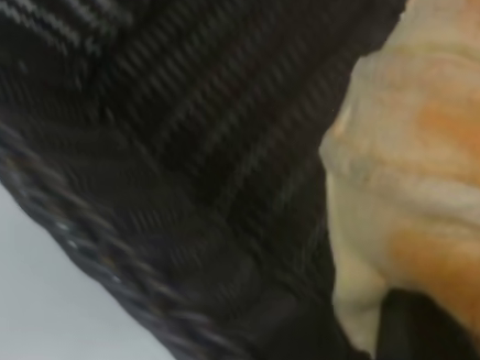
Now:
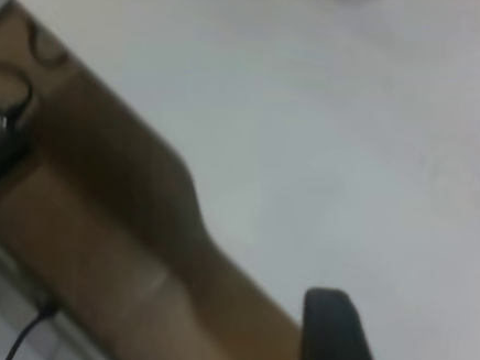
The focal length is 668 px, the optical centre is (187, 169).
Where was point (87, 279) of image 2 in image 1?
out of view
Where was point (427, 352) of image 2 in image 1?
out of view
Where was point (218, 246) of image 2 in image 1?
out of view
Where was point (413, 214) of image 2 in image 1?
out of view
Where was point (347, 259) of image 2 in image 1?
out of view
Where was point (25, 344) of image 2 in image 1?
out of view
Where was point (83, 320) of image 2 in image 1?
out of view
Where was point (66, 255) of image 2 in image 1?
out of view
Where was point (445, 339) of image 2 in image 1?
out of view
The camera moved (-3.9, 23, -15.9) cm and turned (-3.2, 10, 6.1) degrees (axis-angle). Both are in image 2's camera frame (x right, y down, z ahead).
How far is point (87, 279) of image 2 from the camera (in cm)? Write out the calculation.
Match in image 1: out of view, so can't triangulate
Depth by eye ≈ 116.6 cm
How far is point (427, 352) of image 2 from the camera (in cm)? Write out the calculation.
Match in image 1: out of view, so can't triangulate
Depth by eye ≈ 38.8 cm
